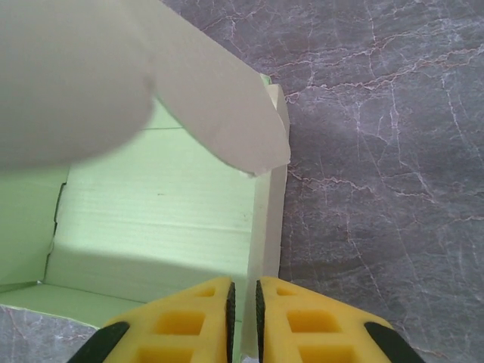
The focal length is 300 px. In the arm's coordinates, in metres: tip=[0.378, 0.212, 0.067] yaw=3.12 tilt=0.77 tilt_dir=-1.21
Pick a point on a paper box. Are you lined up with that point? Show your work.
Paper box: at (108, 234)
Where the gripper would land if it went straight down: (254, 287)
Offset right in the picture: about -0.102 m
Offset up in the picture: about 0.023 m
Picture right, in the arm's axes = (cos(yaw), sin(yaw)) = (cos(3.12), sin(3.12)) = (-1.000, 0.022)
Picture up, in the arm's axes = (-sin(yaw), cos(yaw)) = (-0.022, -1.000)
Move = offset right * picture right + offset up * picture up = -0.102 * (-1.000, 0.022) + 0.023 * (-0.022, -1.000) = (0.101, -0.025) m
Target = tip + move = (0.378, 0.212) + (0.101, -0.025) = (0.479, 0.187) m
Length of the move = sqrt(0.101^2 + (-0.025)^2) = 0.104 m
Lined up (within 0.02 m)? 0.104 >= 0.02, so no
